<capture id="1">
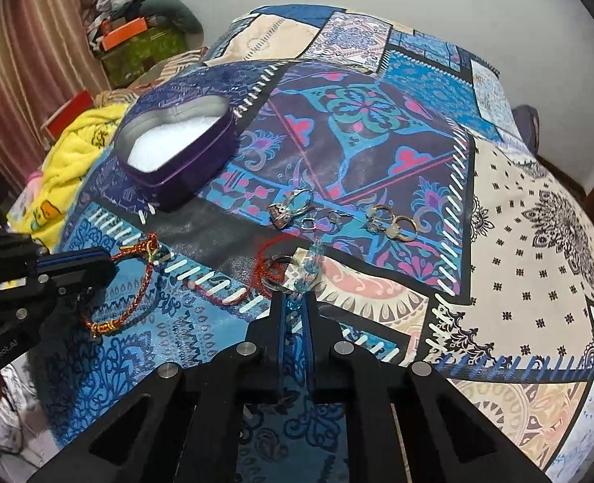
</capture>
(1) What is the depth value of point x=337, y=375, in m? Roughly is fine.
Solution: Around 0.07 meters.
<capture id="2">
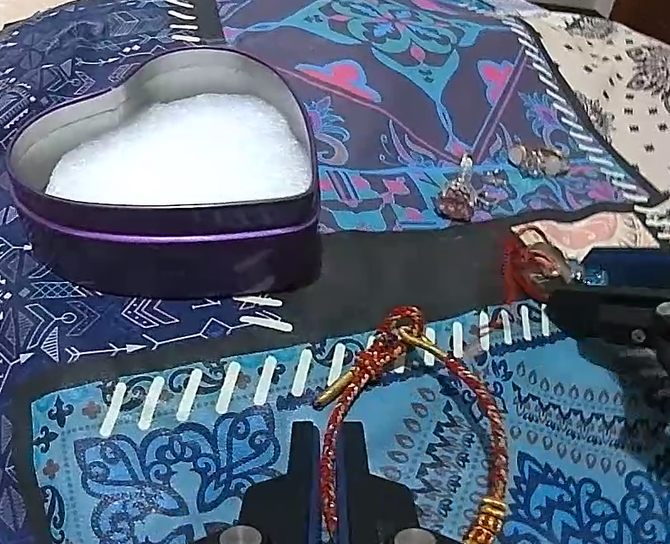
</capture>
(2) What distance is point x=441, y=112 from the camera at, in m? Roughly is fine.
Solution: Around 0.24 meters.
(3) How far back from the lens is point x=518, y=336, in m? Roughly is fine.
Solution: Around 0.16 meters.
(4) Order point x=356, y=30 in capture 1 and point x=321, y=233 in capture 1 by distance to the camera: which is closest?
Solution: Point x=321, y=233 in capture 1.
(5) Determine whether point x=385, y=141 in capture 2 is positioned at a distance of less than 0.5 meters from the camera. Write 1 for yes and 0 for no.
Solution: 1
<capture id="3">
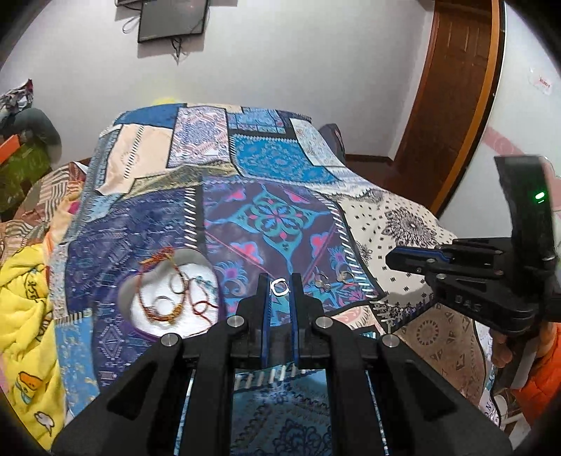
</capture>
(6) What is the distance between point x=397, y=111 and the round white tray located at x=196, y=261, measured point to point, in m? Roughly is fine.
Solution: Around 2.22 meters.
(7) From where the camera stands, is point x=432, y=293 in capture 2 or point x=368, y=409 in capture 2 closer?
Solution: Point x=368, y=409 in capture 2.
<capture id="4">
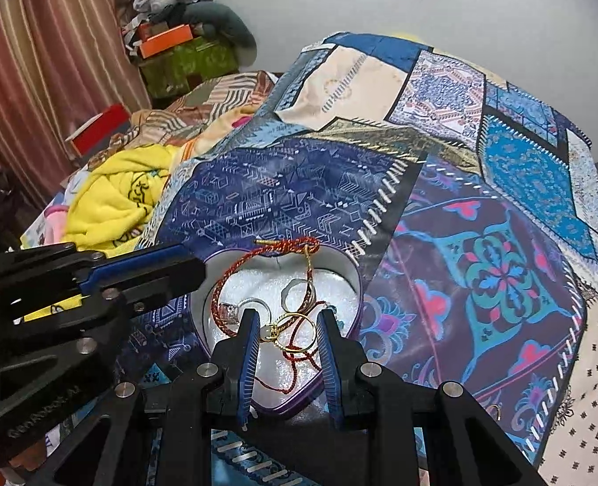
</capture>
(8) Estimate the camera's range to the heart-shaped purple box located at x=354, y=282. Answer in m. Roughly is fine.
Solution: Around 0.15 meters.
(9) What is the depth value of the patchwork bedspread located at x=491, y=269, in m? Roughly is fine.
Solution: Around 0.16 meters.
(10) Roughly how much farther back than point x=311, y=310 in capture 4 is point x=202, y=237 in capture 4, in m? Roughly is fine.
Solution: Around 0.06 meters.
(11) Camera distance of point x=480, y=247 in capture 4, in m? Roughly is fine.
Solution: Around 0.17 meters.
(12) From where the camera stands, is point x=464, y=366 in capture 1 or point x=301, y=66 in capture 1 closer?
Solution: Point x=464, y=366 in capture 1.
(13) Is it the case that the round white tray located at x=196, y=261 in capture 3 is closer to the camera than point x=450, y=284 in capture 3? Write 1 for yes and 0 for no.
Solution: 0
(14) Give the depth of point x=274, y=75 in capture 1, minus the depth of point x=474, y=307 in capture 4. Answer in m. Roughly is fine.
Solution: 0.07 meters.
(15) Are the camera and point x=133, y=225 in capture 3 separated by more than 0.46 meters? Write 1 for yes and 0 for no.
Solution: 0
